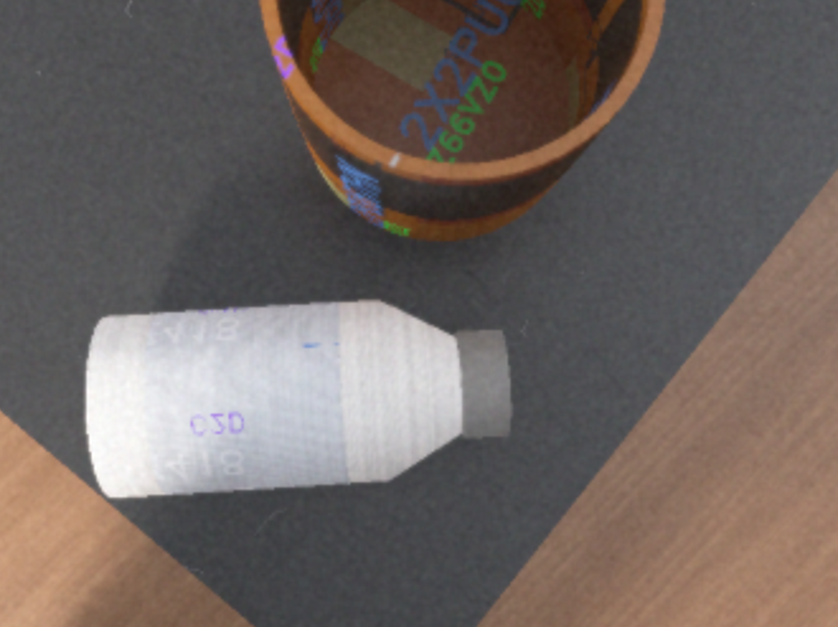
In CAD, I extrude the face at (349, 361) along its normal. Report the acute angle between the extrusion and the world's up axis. 18 deg
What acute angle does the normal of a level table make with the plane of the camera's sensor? 85 deg
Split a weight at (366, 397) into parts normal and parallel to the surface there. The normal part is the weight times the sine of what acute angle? 86 deg
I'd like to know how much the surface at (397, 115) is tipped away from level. 0 deg
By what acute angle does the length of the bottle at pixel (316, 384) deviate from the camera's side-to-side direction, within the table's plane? 4 deg
